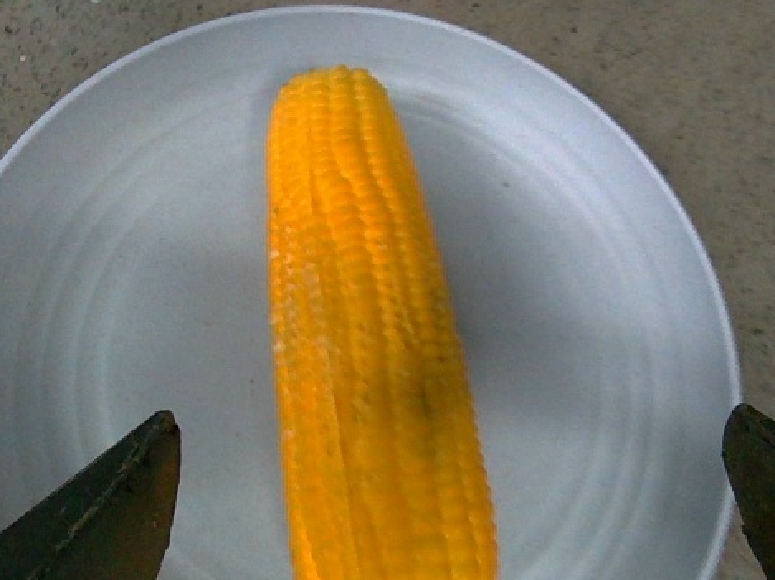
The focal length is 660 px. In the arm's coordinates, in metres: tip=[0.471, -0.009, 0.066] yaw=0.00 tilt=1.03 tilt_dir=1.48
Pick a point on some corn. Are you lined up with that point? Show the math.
Corn: pixel (392, 542)
Where the gripper would land, going straight down: (391, 490)
Gap right in the picture ≈ 0.001 m
Gap up in the picture ≈ -0.011 m
Picture right, in the arm's axes = (cos(yaw), sin(yaw)) = (cos(0.00), sin(0.00)) = (1.000, 0.000)
Picture up, in the arm's axes = (-sin(yaw), cos(yaw)) = (0.000, 1.000)
Move = gap right · picture right + gap up · picture up = 0.001 · (1.000, 0.000) + (-0.011) · (0.000, 1.000) = (0.001, -0.011) m
New position = tip + move = (0.471, -0.009) + (0.001, -0.011) = (0.472, -0.020) m
Length of the move = √(0.001² + (-0.011)²) = 0.011 m
Lined up (within 0.02 m)? 0.011 < 0.02, so yes
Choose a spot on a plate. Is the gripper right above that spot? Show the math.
Plate: pixel (95, 303)
Where the gripper would land, going straight down: (391, 490)
Gap right in the picture ≈ -0.082 m
Gap up in the picture ≈ 0.054 m
Picture right, in the arm's axes = (cos(yaw), sin(yaw)) = (cos(0.00), sin(0.00)) = (1.000, 0.000)
Picture up, in the arm's axes = (-sin(yaw), cos(yaw)) = (0.000, 1.000)
Move = gap right · picture right + gap up · picture up = -0.082 · (1.000, 0.000) + 0.054 · (0.000, 1.000) = (-0.082, 0.054) m
New position = tip + move = (0.471, -0.009) + (-0.082, 0.054) = (0.389, 0.045) m
Length of the move = √((-0.082)² + 0.054²) = 0.098 m
Lined up (within 0.02 m)? 0.098 ≥ 0.02, so no
